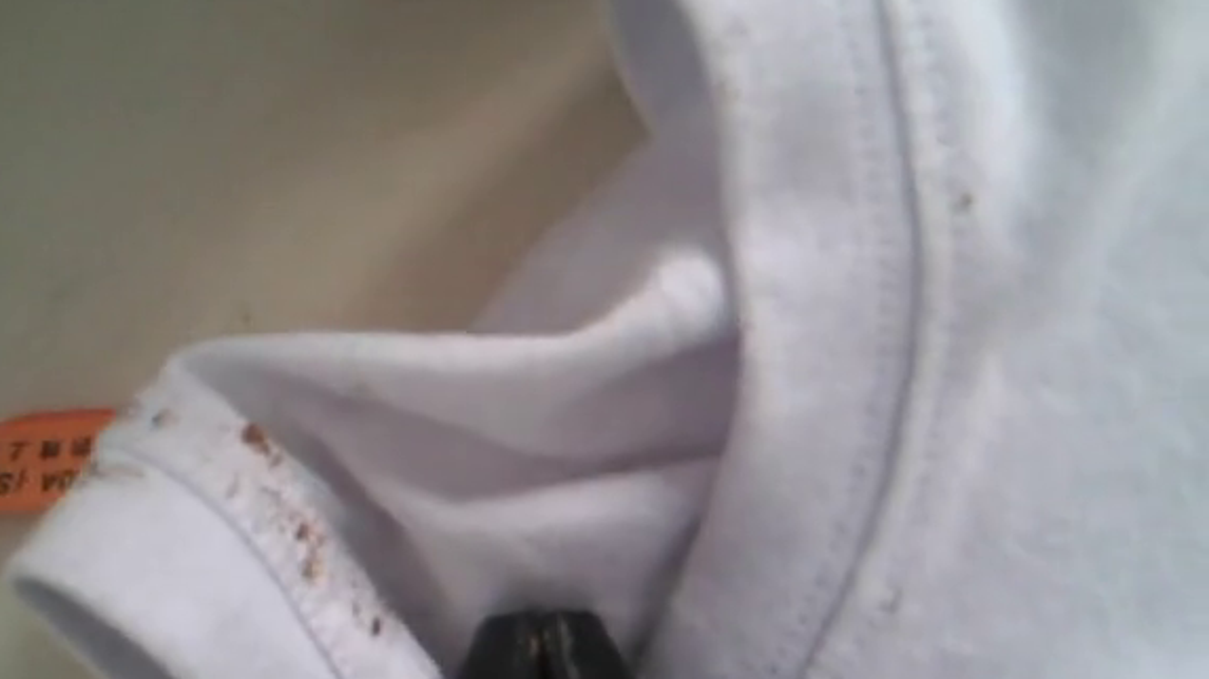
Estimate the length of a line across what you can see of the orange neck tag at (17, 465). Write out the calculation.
Real span ≈ 1.4 cm
Endpoints: (14, 416), (21, 515)
Apparent span = √((21 - 14)² + (515 - 416)²) = 99 px
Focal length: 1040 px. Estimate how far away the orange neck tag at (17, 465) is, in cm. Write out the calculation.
Distance from the camera = focal length × real span / apparent span = 1040 × 1.4 / 99 = 14.7 cm
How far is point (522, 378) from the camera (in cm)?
12.8
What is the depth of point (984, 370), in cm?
12.8
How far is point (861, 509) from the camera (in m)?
0.125
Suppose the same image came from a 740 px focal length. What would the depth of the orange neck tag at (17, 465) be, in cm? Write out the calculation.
Distance from the camera = focal length × real span / apparent span = 740 × 1.4 / 99 = 10.5 cm
